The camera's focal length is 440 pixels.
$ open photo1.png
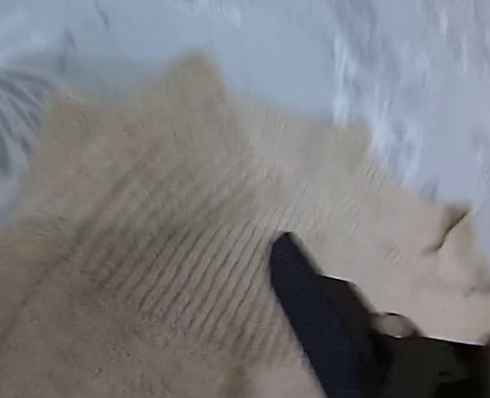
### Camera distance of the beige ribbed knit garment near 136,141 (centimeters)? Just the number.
17.1

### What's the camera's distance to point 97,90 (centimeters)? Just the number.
16.8

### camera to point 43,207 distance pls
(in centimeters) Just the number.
14.4

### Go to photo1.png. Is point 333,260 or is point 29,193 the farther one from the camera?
point 333,260

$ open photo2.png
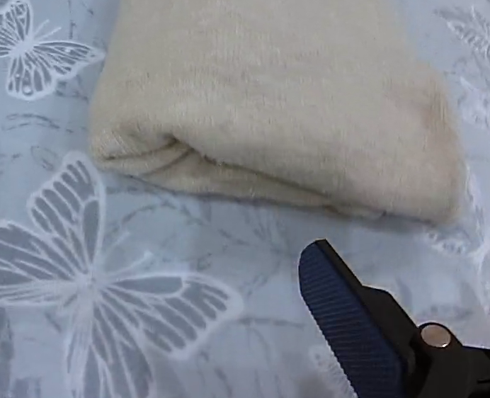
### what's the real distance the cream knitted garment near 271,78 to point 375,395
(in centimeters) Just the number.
18.7

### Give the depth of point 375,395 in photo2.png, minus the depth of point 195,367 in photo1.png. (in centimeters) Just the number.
-8.5

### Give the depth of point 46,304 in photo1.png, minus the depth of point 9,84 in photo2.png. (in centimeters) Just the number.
-13.7

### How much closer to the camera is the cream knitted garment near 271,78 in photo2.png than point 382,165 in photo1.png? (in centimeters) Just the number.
5.4

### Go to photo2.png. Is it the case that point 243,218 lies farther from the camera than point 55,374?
Yes.

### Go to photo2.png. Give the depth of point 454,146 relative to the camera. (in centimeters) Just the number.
27.0

